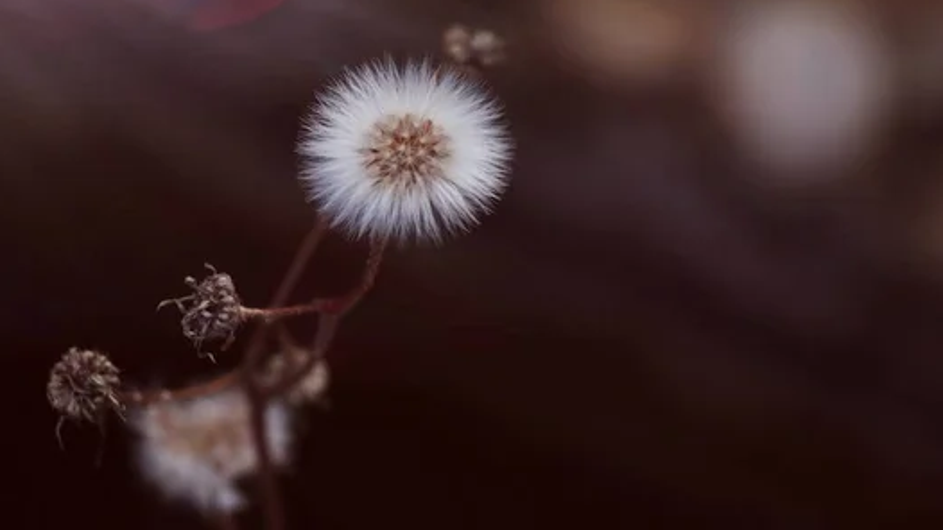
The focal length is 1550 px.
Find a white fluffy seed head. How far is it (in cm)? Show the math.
Position in the image: (404, 151)
Opposite edges: (300, 154), (511, 149)
Apparent size = sqrt((511 - 300)^2 + (154 - 149)^2) = 211 px
True size ≈ 2.3 cm
Depth = focal length * true size / apparent size = 1550 * 2.3 / 211 = 16.9 cm
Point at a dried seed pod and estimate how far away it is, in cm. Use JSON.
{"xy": [210, 310], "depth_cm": 15.4}
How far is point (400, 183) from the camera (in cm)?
17.0
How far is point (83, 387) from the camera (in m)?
0.161
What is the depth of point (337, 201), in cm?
16.6
